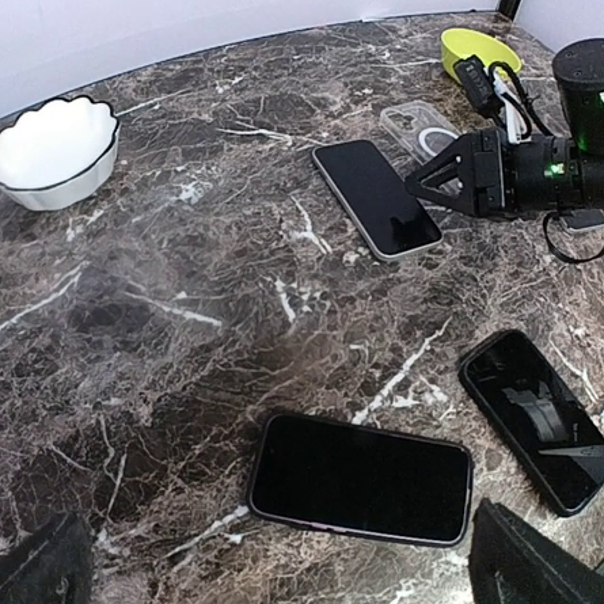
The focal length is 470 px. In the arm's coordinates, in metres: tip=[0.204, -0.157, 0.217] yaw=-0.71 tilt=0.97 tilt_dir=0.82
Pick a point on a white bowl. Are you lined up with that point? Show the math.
White bowl: at (52, 158)
Spot straight below the gripper: (259, 549)
Offset right in the picture ≈ -0.215 m
Offset up in the picture ≈ 0.341 m
Picture right, in the arm's axes = (cos(yaw), sin(yaw)) = (cos(-0.71), sin(-0.71)) = (0.758, -0.652)
Picture up, in the arm's axes = (-sin(yaw), cos(yaw)) = (0.652, 0.758)
Move = offset right × picture right + offset up × picture up = -0.215 × (0.758, -0.652) + 0.341 × (0.652, 0.758) = (0.059, 0.399) m
Target = tip + move = (0.204, -0.157) + (0.059, 0.399) = (0.263, 0.242) m
Length of the move = √(0.059² + 0.399²) = 0.403 m
Lined up (within 0.02 m)? 0.403 ≥ 0.02, so no
